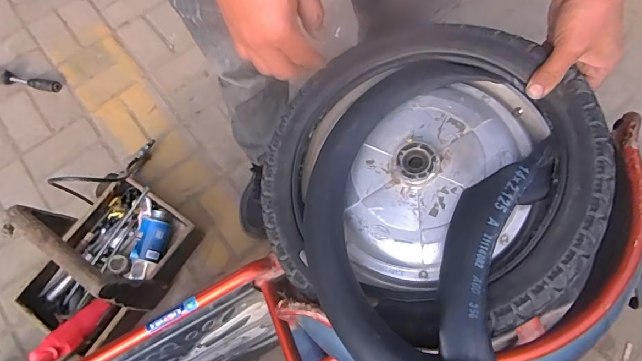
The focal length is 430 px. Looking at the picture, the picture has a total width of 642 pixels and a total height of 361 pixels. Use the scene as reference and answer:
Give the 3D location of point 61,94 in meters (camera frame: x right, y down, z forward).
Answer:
(-0.727, -0.241, 1.190)

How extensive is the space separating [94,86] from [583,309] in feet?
4.14

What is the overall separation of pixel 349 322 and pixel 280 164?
0.19 m

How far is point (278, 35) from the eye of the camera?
1.179ft

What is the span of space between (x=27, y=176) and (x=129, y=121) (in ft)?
0.96

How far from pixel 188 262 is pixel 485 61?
81.0 cm

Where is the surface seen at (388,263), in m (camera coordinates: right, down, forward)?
(0.066, 0.081, 0.413)

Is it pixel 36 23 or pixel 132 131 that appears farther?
pixel 36 23

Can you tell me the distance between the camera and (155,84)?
3.924 ft

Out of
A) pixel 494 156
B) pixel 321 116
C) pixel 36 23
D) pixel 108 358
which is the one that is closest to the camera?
pixel 494 156

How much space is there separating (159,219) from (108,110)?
430 millimetres

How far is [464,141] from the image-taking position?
1.379 ft

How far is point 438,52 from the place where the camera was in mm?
458

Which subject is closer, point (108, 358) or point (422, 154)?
point (422, 154)

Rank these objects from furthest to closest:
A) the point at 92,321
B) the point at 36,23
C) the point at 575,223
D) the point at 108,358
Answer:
the point at 36,23
the point at 92,321
the point at 108,358
the point at 575,223

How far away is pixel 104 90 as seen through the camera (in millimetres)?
1193

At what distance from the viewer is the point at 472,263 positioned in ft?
1.15

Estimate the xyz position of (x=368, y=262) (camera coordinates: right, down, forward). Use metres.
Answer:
(0.047, 0.081, 0.421)

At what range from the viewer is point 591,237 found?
360 mm

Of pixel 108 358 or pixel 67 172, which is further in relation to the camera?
pixel 67 172

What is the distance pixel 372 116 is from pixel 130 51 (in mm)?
1062

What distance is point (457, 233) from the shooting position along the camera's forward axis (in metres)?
0.37

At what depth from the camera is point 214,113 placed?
1.14m
